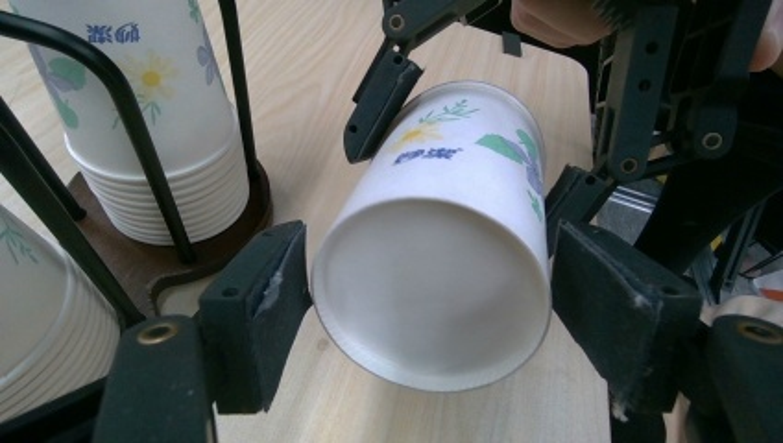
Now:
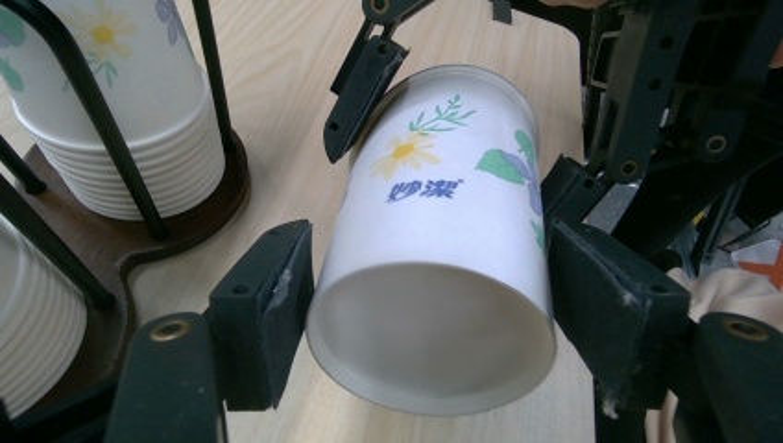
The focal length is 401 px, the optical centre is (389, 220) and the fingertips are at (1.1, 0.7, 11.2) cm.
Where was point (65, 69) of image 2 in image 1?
[117, 105]
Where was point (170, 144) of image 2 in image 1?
[203, 174]
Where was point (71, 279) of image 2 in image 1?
[109, 300]
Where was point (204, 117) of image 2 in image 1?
[233, 149]
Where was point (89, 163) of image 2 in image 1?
[129, 192]
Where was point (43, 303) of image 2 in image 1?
[84, 324]
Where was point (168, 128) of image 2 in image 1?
[202, 159]
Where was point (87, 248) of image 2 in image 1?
[121, 271]
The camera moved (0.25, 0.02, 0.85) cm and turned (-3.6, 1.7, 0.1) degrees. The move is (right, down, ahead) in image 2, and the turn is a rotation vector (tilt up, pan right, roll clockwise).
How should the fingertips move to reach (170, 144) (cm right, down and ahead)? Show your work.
Match in image 1: (203, 174)
Lens distortion: small
Corrected for the turn = (203, 174) rotated by (3.6, -1.7, -0.1) degrees = (186, 148)
Shift in x = 186 − 170 = 16 px
Pixels from centre = 186 − 389 = -203 px
Depth = (focal length × move right − pixels from centre × move ahead) ÷ shift = (401 × 0.25 − (-203) × 0.85) ÷ 16 = (100.25 − (-172.55)) ÷ 16 = 272.8 ÷ 16 = 17.1 cm
Right of the camera = (x − centre x) × depth ÷ focal length = (170 − 389) × 17.1 ÷ 401 = -9.3 cm
Down from the camera = (y − centre y) × depth ÷ focal length = (144 − 220) × 17.1 ÷ 401 = -3.2 cm
Offset = (right, down, depth) − fingertips = (-9.3, -3.2, 17.1) − (1.1, 0.7, 11.2) = (-10.4, -3.9, 5.9) cm
If I closed now, would that point be between the fingertips? no
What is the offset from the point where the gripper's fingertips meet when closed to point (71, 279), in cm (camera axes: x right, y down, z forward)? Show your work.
Match in image 1: (109, 300)
Lens distortion: small
Corrected for the turn = (109, 300) rotated by (3.6, -1.7, -0.1) degrees = (94, 276)
Shift in x = 94 − 71 = 23 px
Pixels from centre = 94 − 389 = -295 px
Depth = (focal length × move right − pixels from centre × move ahead) ÷ shift = (401 × 0.25 − (-295) × 0.85) ÷ 23 = (100.25 − (-250.75)) ÷ 23 = 351 ÷ 23 = 15.3 cm
Right of the camera ≈ -12.3 cm
Down from the camera ≈ 2.3 cm
Offset = (right, down, depth) − fingertips = (-12.3, 2.3, 15.3) − (1.1, 0.7, 11.2) = (-13.4, 1.6, 4.1) cm
If I closed now, would that point be between the fingertips? no
